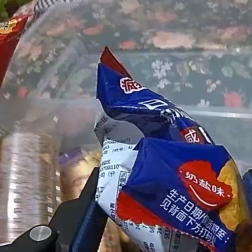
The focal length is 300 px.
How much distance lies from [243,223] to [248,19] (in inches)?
8.94

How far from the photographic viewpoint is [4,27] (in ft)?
0.642

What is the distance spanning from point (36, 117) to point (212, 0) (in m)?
0.189

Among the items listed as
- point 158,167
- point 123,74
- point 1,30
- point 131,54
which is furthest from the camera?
point 131,54

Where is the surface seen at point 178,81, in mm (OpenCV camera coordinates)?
(50, -43, 284)

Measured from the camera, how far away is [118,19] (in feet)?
1.035

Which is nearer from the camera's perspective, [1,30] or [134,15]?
[1,30]

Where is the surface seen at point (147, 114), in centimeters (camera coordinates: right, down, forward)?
(0.8, -0.4, 10.8)

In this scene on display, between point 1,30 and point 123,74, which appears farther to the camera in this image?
point 1,30

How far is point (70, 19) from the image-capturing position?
0.335 meters

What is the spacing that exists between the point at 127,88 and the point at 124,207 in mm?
47

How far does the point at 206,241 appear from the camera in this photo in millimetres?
78

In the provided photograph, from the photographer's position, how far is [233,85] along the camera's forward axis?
0.258 metres

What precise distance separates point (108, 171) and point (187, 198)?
0.034 metres

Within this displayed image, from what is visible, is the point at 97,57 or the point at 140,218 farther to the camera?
the point at 97,57

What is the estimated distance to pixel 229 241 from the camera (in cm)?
8.1

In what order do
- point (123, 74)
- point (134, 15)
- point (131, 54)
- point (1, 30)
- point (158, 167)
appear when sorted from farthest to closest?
1. point (131, 54)
2. point (134, 15)
3. point (1, 30)
4. point (123, 74)
5. point (158, 167)

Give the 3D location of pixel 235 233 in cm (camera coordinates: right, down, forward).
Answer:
(3.2, 3.3, 8.3)

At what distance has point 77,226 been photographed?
0.276 feet

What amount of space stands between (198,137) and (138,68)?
22.5 cm

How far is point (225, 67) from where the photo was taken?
0.277 meters

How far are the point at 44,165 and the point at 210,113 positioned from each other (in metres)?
0.091

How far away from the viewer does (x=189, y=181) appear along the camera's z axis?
8.2 centimetres
